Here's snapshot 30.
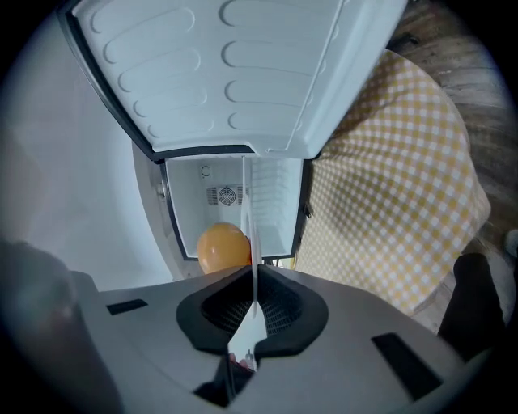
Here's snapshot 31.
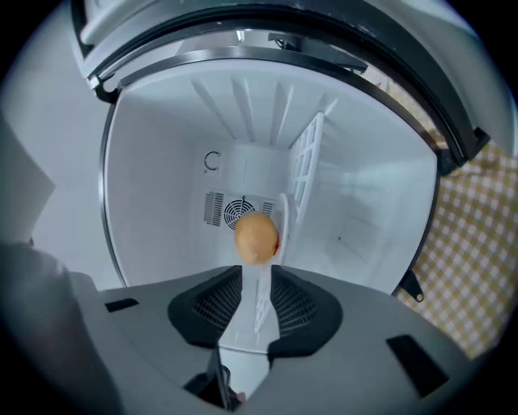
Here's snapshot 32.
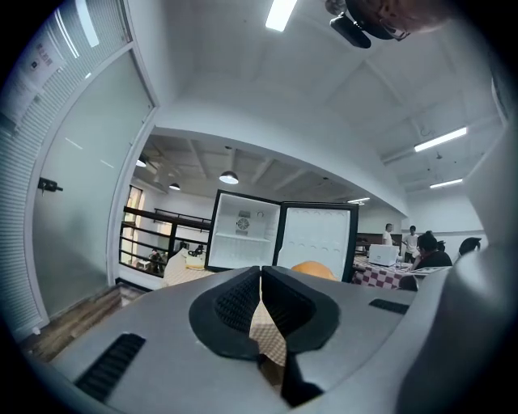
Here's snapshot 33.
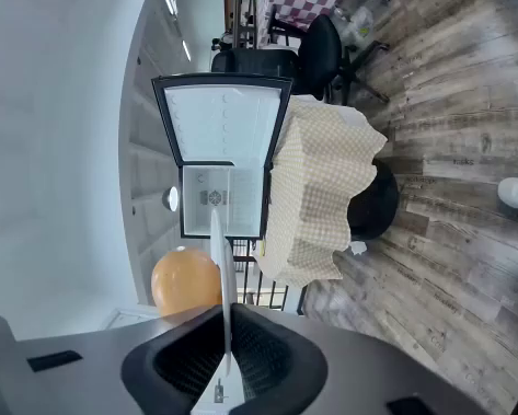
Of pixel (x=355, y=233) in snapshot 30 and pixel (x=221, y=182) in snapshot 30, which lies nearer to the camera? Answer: pixel (x=355, y=233) in snapshot 30
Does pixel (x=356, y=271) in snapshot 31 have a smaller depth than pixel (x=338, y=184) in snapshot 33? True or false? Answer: true
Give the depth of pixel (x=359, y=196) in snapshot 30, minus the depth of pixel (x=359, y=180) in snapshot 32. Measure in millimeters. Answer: -1986
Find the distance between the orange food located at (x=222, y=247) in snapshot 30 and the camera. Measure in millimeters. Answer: 123
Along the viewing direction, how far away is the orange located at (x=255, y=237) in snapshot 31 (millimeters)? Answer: 149
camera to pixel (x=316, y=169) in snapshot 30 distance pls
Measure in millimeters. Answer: 387
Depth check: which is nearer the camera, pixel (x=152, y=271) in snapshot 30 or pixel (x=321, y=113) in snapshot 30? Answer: pixel (x=321, y=113) in snapshot 30
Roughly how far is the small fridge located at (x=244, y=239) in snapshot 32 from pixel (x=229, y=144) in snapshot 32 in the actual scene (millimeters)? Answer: 1576
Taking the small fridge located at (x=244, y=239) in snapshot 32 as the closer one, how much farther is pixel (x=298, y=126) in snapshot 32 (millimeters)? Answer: 1082
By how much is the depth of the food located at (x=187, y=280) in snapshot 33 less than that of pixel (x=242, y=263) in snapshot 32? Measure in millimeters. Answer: 638
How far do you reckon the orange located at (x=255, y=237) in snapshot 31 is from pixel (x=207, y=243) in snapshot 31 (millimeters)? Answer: 236
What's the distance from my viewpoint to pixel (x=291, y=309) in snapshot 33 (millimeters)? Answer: 1987
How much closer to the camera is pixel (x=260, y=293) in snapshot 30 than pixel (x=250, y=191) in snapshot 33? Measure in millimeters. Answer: 885
